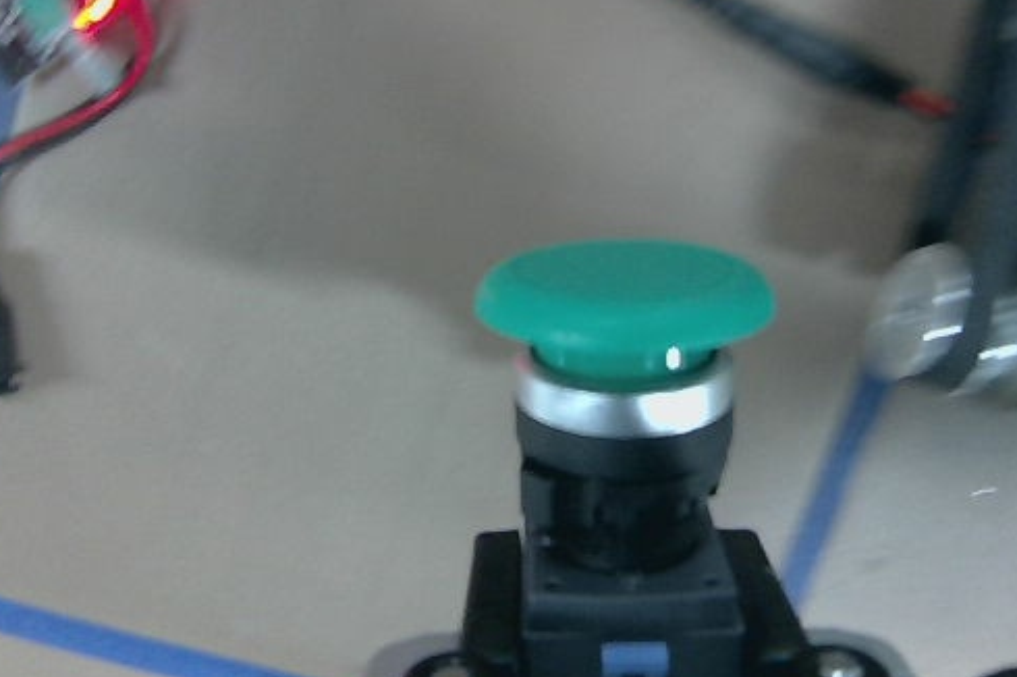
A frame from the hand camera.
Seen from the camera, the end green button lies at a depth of 4.9 inches.
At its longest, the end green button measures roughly 1.6 inches.
